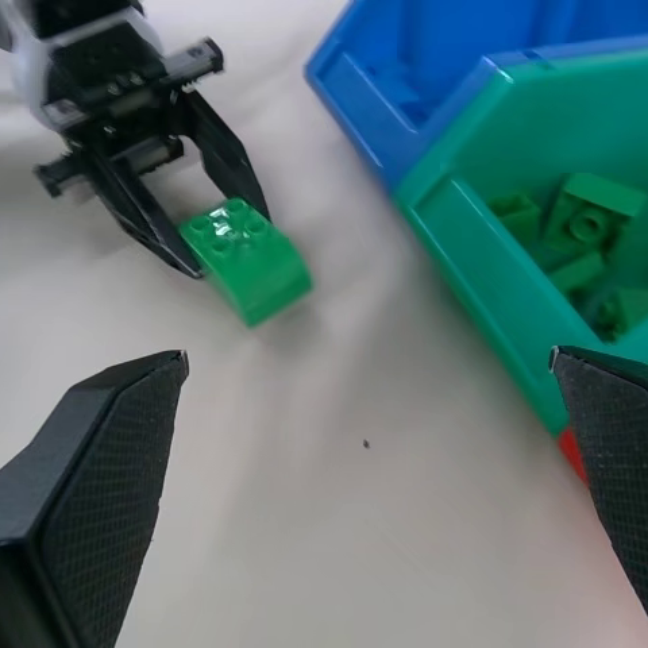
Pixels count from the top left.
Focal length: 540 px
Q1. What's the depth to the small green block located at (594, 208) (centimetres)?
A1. 22.0

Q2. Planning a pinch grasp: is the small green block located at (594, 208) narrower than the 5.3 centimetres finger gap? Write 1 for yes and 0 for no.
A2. 1

